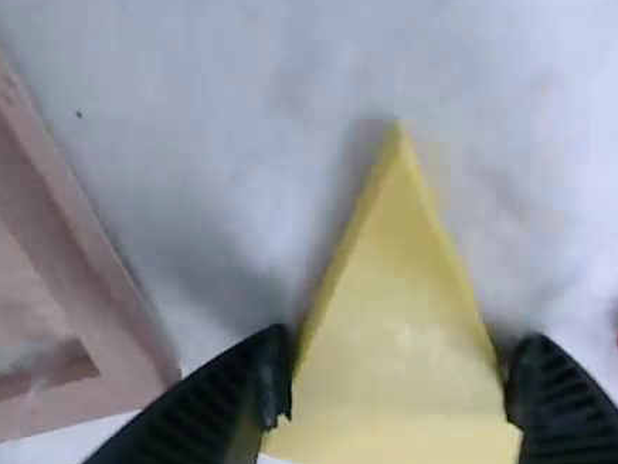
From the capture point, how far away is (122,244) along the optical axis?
126 millimetres

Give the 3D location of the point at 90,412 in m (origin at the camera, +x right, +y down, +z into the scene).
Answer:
(-0.050, 0.041, 0.147)

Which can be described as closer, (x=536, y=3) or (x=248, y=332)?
(x=536, y=3)

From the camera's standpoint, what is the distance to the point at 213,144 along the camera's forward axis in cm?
11.7

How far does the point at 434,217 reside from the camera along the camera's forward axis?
11.9 cm

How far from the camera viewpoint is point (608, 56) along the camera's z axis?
0.107m

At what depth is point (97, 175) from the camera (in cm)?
12.0

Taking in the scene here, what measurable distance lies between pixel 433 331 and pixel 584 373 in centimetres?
2.9

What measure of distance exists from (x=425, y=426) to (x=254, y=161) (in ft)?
0.214

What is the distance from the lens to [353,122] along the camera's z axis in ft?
0.376

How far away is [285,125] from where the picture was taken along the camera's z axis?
115mm

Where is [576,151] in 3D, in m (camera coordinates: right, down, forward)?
(0.047, -0.014, 0.115)

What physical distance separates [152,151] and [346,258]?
0.041m

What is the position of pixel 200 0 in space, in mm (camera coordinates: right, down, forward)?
(-18, -38, 107)

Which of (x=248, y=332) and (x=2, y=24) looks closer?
(x=2, y=24)

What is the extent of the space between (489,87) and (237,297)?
0.063 m

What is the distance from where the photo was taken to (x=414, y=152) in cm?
11.6

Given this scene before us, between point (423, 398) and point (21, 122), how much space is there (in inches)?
3.64

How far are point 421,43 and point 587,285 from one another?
2.31 inches

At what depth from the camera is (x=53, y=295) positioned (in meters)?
0.132

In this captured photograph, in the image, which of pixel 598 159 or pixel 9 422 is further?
pixel 9 422
